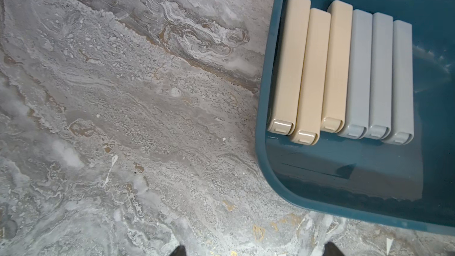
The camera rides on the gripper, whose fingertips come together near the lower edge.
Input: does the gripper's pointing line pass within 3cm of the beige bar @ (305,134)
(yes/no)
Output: no
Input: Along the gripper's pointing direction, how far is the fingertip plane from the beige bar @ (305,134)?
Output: roughly 12.1cm
